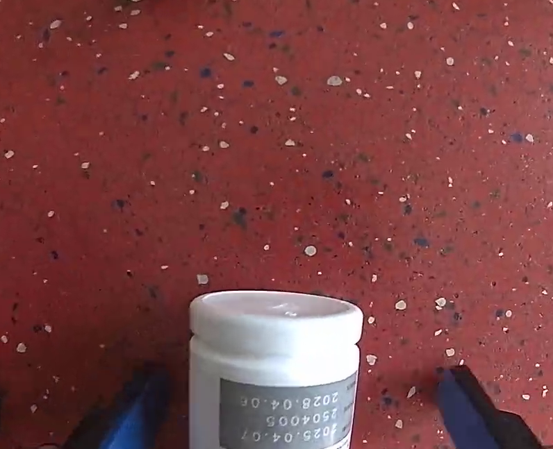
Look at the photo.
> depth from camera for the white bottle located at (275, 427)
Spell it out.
eight centimetres
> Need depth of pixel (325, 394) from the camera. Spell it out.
eight centimetres
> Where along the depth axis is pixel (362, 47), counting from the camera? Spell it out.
twelve centimetres
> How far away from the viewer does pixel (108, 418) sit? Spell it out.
nine centimetres
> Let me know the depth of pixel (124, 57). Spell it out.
twelve centimetres
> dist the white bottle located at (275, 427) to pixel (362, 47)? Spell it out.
ten centimetres
